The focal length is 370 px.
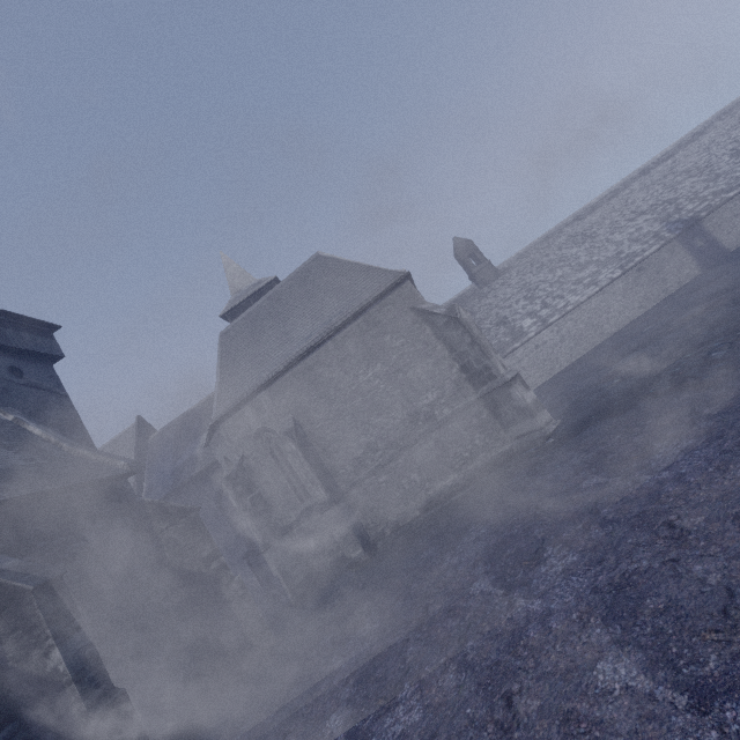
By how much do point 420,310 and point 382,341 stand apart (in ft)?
6.05

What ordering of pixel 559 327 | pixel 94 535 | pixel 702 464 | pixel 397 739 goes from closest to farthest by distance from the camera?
pixel 397 739 → pixel 702 464 → pixel 94 535 → pixel 559 327

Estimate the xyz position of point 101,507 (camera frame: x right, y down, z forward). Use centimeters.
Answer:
(-766, 391, 1055)

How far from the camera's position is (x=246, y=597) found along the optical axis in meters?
11.5

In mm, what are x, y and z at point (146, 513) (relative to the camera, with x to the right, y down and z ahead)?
(-6874, 4423, 11367)

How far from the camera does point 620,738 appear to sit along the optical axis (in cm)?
337

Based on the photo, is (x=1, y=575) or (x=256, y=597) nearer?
(x=1, y=575)

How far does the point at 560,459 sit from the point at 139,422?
25542 mm

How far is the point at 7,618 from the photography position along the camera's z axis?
22.4 feet

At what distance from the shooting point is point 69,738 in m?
6.45

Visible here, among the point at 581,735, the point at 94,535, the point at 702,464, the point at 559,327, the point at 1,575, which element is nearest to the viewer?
the point at 581,735

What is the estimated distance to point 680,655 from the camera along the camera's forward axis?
369 cm

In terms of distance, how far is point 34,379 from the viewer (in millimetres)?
14258

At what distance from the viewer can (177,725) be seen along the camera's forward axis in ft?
28.6

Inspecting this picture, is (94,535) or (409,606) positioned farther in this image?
(94,535)

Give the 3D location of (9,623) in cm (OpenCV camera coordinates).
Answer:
(-661, 466, 679)

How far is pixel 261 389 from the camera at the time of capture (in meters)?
15.1

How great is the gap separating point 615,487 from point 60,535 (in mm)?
12621

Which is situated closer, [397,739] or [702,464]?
[397,739]

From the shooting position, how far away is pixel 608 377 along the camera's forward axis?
14.9 m

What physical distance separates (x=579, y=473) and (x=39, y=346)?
19.7 m

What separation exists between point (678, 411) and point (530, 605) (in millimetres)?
5966

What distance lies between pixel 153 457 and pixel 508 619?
2347 cm
